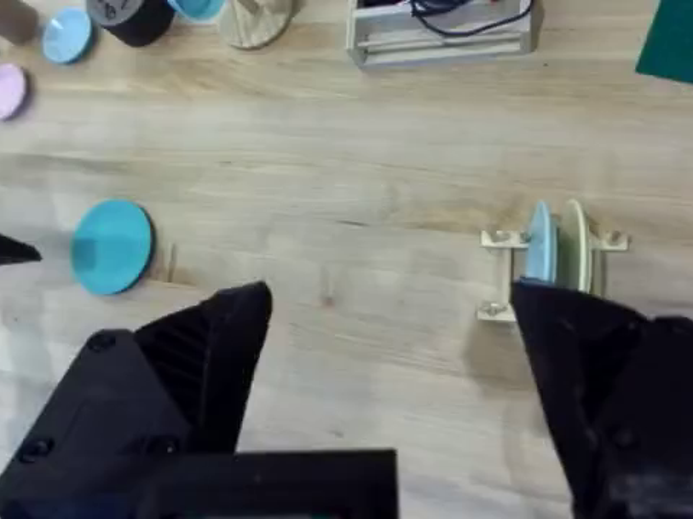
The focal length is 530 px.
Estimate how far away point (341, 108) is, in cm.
57.8
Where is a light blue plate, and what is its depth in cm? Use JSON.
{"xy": [113, 237], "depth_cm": 62.8}
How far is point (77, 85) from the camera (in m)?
0.696
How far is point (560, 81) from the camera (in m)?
0.514
